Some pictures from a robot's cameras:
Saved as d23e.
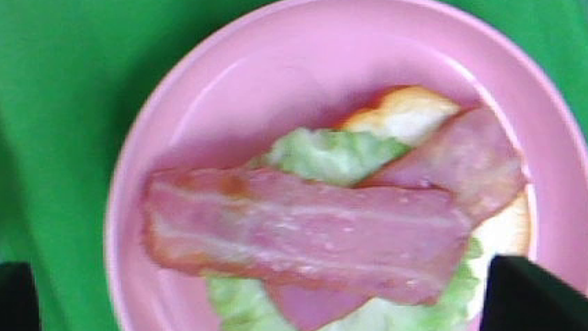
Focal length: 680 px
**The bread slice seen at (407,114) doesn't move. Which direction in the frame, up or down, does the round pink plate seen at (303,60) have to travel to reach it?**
down

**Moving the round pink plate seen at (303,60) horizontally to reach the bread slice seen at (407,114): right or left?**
right

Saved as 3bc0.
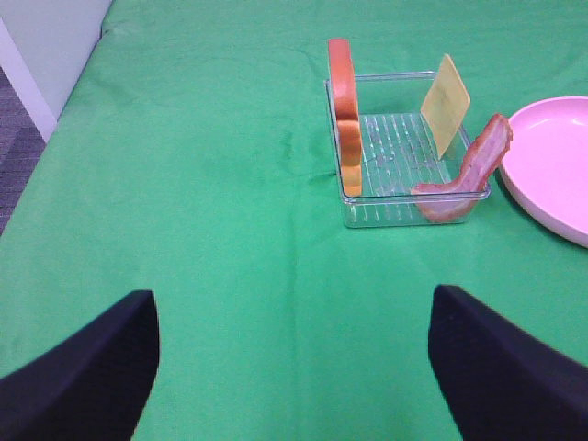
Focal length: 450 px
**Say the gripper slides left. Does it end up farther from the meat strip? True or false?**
True

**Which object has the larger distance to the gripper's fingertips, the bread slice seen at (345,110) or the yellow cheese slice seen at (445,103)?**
yellow cheese slice

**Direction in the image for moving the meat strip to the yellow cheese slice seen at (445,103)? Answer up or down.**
up

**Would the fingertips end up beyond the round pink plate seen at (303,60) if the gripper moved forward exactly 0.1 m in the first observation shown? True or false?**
False

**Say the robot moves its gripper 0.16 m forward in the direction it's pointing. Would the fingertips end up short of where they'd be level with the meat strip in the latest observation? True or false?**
True

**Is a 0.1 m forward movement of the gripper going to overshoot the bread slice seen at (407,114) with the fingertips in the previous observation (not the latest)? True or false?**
False

